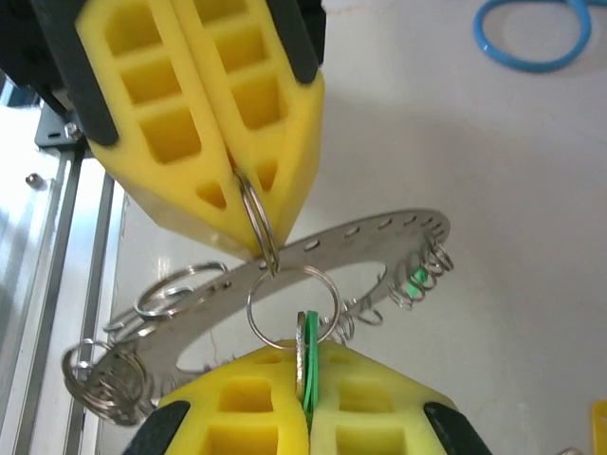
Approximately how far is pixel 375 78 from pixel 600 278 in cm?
24.6

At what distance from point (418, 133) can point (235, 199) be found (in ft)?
0.93

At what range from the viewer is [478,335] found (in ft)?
0.81

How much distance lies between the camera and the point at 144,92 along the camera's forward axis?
8.1 cm

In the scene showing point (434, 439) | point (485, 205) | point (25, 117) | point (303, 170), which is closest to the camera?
point (434, 439)

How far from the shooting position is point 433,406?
0.203ft

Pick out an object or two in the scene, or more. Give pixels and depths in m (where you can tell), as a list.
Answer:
- small ring (254, 213)
- green key (308, 393): 0.065 m
- keyring (379, 232)

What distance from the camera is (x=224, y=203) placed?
3.10 inches

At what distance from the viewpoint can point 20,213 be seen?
28.9 cm

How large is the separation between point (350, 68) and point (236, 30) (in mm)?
307

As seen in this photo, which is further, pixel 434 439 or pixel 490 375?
pixel 490 375

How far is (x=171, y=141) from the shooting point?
0.08m

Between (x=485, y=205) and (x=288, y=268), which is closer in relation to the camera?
(x=288, y=268)

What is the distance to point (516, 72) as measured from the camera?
1.167 feet

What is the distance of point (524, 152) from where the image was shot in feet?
1.03

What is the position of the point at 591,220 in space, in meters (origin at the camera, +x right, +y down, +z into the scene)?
(0.223, -0.005, 0.284)

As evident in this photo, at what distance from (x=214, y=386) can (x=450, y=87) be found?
0.36 meters

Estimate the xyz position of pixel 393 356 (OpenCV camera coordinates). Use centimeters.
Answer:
(5.9, 8.4, 24.1)
